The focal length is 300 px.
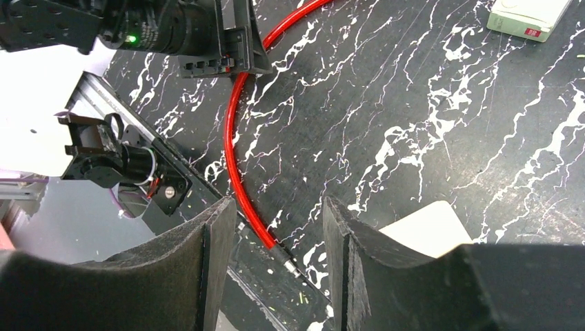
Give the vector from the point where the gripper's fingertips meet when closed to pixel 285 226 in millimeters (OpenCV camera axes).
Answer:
(-2, 59, 247)

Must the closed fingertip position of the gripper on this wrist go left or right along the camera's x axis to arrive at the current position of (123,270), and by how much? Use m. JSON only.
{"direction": "left", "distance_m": 0.021}

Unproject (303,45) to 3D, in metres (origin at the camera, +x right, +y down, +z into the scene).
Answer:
(0.015, -0.174, 0.421)

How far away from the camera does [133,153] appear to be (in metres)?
0.462

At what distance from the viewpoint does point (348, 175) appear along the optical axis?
36.9 centimetres

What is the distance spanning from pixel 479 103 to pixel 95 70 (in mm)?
729

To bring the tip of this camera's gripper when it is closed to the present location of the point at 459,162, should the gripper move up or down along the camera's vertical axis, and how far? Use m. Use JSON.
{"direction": "up", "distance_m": 0.024}

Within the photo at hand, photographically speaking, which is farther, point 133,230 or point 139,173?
point 133,230

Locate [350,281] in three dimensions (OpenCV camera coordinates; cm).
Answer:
(1.5, 3.0, 7.8)

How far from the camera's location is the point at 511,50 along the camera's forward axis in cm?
31.1

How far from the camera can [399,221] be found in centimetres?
33.2

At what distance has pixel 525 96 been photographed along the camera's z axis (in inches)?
11.84

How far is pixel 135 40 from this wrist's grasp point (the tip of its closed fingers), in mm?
232

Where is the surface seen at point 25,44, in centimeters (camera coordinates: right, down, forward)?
(-21.2, -9.8, 23.5)

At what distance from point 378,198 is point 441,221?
0.071 meters

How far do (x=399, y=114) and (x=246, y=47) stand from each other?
0.196 metres

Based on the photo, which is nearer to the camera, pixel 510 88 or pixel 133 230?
pixel 510 88

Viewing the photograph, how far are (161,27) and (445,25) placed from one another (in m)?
0.310

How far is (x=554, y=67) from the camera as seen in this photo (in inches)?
11.56

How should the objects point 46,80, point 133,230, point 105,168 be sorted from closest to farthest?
point 105,168, point 133,230, point 46,80

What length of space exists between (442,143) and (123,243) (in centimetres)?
53.5

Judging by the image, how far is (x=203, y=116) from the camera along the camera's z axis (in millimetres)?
484

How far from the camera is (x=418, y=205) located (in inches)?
12.99

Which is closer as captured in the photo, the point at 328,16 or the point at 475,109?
the point at 475,109

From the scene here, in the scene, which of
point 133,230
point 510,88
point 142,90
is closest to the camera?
point 510,88

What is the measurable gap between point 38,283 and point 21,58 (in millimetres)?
732

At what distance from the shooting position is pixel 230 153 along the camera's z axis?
44.1 centimetres
